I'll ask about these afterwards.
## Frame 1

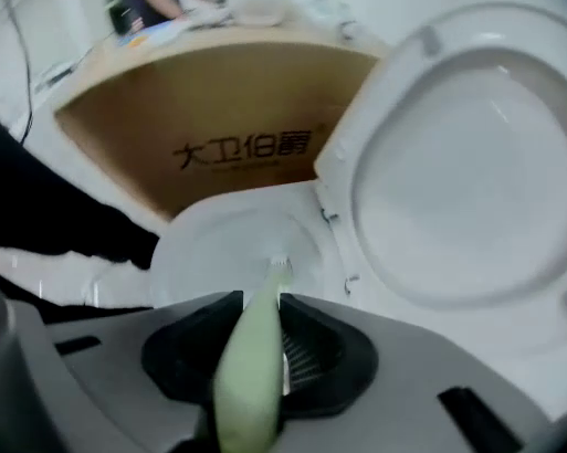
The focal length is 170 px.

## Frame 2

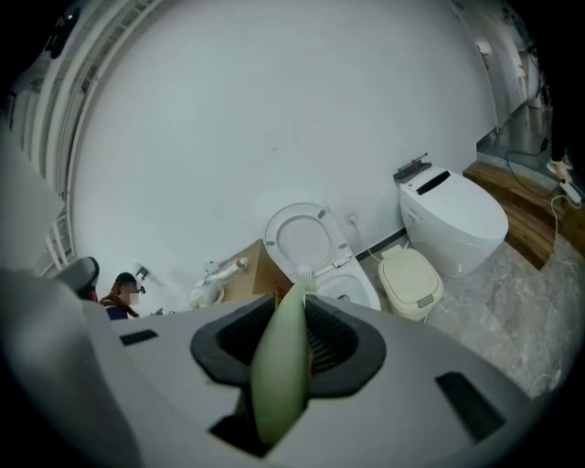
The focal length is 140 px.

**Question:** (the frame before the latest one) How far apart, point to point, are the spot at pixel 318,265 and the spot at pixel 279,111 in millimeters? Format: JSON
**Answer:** {"answer_mm": 342}

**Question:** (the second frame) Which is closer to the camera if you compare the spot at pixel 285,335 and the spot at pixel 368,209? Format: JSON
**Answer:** {"answer": "spot at pixel 285,335"}

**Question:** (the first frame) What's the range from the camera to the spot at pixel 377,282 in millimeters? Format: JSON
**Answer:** {"answer_mm": 234}

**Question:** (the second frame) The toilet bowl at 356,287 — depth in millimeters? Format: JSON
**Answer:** {"answer_mm": 655}

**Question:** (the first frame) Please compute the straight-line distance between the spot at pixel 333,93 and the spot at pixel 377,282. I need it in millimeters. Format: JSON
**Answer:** {"answer_mm": 352}

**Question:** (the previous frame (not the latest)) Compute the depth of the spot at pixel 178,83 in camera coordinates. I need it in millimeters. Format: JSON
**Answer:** {"answer_mm": 184}

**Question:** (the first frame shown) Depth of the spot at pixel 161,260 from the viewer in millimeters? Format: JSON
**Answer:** {"answer_mm": 290}

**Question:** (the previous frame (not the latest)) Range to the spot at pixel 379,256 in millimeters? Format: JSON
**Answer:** {"answer_mm": 232}

